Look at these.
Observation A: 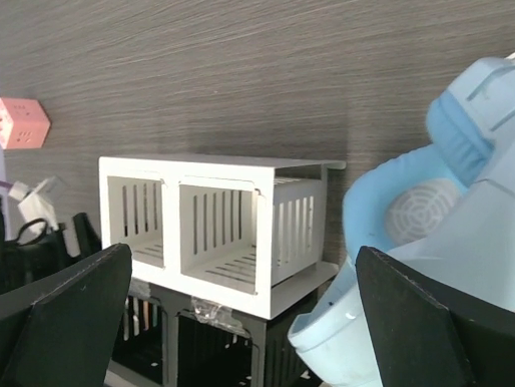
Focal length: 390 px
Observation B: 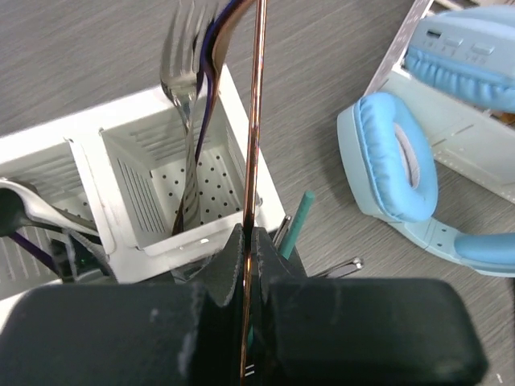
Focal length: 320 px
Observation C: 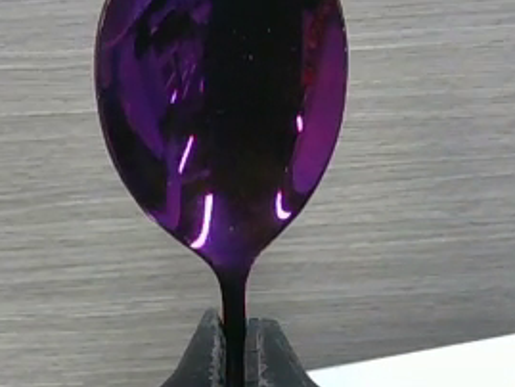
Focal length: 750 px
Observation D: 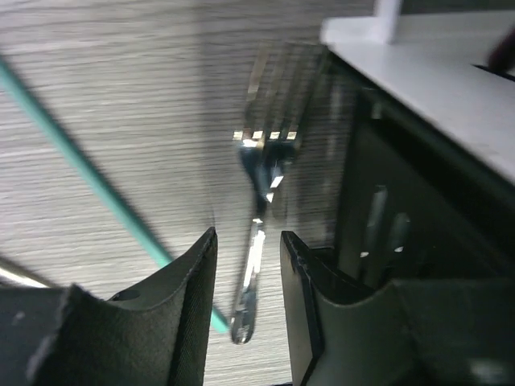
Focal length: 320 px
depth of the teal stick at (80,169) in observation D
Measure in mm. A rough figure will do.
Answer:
The teal stick at (80,169) in observation D sits 128 millimeters from the camera.
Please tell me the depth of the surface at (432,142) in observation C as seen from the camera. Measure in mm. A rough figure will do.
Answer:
The camera is separated from the surface at (432,142) in observation C by 325 millimeters.
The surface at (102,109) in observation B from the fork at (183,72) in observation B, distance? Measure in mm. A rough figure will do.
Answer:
As the crow flies, the surface at (102,109) in observation B to the fork at (183,72) in observation B is 56 millimeters.
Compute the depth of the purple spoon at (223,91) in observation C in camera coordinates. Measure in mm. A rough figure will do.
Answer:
The purple spoon at (223,91) in observation C lies at roughly 122 millimeters from the camera.
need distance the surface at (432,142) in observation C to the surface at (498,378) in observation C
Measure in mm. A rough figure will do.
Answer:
The direct distance between the surface at (432,142) in observation C and the surface at (498,378) in observation C works out to 175 millimeters.
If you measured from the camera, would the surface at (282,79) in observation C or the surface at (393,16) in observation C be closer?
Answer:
The nearer to the camera, of the surface at (282,79) in observation C and the surface at (393,16) in observation C, is the surface at (282,79) in observation C.
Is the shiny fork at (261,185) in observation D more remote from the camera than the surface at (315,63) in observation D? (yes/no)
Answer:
yes
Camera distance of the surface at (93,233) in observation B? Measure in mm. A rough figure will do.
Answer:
The depth at the surface at (93,233) in observation B is 228 millimeters.
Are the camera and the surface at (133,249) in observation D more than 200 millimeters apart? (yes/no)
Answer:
no
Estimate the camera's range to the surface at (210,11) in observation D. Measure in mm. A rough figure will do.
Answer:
The estimated depth of the surface at (210,11) in observation D from the camera is 101 millimeters.
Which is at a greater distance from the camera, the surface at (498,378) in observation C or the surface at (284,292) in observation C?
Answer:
Of the surface at (498,378) in observation C and the surface at (284,292) in observation C, the more distant from the viewpoint is the surface at (284,292) in observation C.
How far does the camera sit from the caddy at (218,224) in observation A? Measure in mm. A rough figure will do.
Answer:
Judging by eye, the caddy at (218,224) in observation A is 356 millimeters from the camera.
